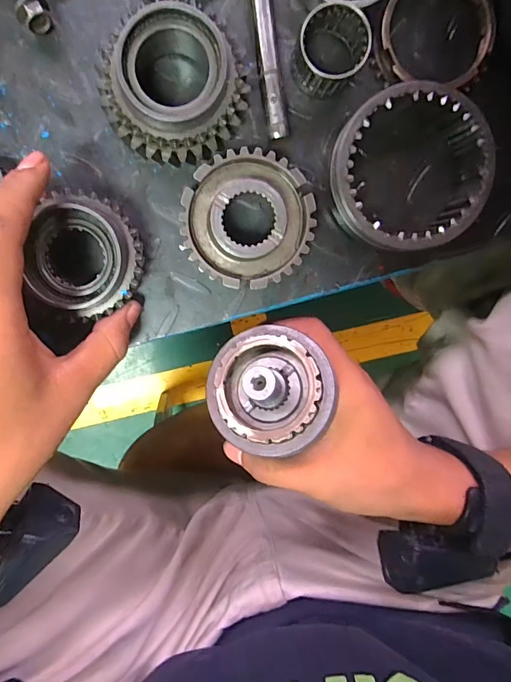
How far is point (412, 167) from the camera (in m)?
0.205
